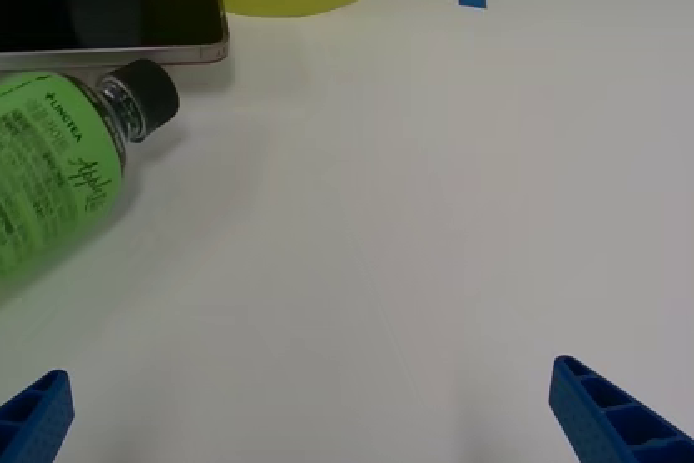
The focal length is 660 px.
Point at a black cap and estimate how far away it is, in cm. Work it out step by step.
Pixel: (155, 94)
Endpoints: (134, 62), (163, 124)
Span in pixels = sqrt((163 - 134)^2 + (124 - 62)^2) = 68 px
Real span: about 2.9 cm
Depth = focal length * real span / span in pixels = 660 * 2.9 / 68 = 28.1 cm
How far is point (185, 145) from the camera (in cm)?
31.7
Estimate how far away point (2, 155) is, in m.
0.219
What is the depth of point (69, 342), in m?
0.236
